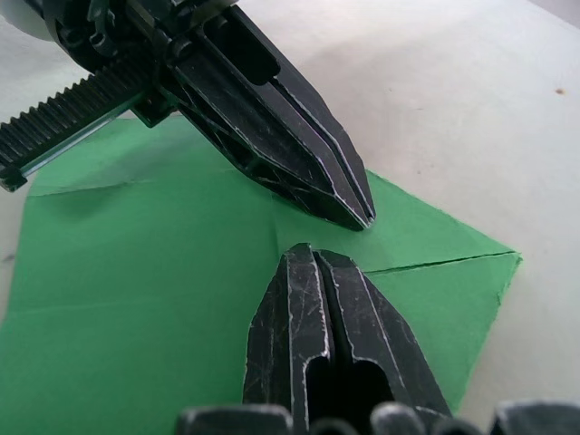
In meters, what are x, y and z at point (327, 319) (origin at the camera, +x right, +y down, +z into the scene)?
(0.007, 0.019, 0.065)

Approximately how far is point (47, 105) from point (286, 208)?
7.6 centimetres

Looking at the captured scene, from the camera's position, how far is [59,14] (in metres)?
0.11

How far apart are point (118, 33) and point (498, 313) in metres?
0.14

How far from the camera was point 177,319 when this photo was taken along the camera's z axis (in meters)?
0.09

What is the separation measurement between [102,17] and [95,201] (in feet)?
0.19

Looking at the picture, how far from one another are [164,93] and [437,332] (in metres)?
0.10

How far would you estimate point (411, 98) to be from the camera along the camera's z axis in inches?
6.34

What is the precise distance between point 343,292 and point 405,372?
18 mm

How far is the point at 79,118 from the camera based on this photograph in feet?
0.33

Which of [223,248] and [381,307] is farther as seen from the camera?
[223,248]

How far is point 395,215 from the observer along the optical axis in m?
0.12

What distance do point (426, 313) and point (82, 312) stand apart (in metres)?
0.09

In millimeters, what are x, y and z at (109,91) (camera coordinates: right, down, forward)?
(-53, -36, 103)

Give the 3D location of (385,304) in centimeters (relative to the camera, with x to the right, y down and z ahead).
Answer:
(1.9, 1.8, 7.0)

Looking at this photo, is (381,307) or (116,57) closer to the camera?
(381,307)

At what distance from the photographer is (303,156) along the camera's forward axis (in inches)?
3.98

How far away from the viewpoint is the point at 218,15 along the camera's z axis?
0.329 ft

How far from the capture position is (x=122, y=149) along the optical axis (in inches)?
4.99

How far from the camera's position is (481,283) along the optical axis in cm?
10.1
